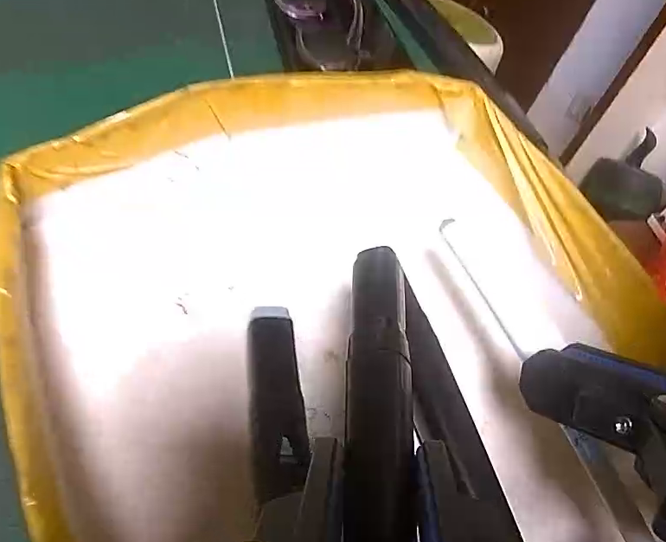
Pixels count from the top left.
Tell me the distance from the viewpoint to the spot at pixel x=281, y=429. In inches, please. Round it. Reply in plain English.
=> Roughly 5 inches.
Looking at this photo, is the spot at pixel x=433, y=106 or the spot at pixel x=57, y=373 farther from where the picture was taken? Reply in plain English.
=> The spot at pixel x=433, y=106 is deeper.
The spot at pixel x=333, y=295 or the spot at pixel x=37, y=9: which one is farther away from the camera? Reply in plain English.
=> The spot at pixel x=37, y=9 lies farther out.
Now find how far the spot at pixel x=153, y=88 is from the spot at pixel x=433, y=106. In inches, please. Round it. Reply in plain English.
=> It comes to 5 inches.
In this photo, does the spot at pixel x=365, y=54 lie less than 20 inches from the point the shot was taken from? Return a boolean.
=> true
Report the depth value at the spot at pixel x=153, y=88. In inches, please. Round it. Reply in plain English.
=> Its depth is about 9 inches.
